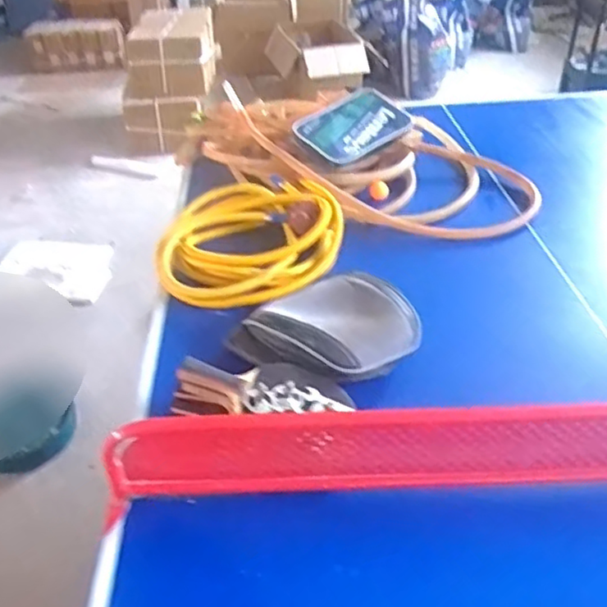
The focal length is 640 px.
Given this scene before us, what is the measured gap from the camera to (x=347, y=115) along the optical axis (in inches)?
62.11

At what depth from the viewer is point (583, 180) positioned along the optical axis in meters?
2.28

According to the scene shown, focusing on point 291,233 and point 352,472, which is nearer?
point 352,472

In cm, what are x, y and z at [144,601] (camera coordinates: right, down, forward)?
(-20.0, 37.0, 82.5)

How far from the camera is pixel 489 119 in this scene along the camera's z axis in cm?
224.4

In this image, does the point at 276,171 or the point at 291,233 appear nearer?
the point at 291,233

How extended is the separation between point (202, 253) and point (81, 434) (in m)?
0.92

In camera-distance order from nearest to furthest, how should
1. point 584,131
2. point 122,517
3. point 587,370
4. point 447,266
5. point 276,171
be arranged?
1. point 122,517
2. point 587,370
3. point 447,266
4. point 276,171
5. point 584,131

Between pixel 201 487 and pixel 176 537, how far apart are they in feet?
0.24

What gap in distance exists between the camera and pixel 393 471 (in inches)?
32.83

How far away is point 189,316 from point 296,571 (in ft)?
1.58

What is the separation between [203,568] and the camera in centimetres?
84.5

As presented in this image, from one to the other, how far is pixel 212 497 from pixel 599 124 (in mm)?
2012

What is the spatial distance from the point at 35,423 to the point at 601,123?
210.1 centimetres

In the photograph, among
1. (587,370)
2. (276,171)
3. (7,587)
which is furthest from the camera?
(7,587)

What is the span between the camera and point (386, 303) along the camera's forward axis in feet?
3.53

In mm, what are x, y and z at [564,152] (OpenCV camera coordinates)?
(907, -530, 2275)

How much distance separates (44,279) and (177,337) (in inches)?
67.21

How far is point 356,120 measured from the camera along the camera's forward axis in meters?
1.56

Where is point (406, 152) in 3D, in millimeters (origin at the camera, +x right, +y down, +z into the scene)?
(253, -374, 1581)

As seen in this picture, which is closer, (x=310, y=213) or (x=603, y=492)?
(x=603, y=492)

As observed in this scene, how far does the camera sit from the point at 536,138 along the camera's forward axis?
227.1 centimetres

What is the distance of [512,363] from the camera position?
4.305ft
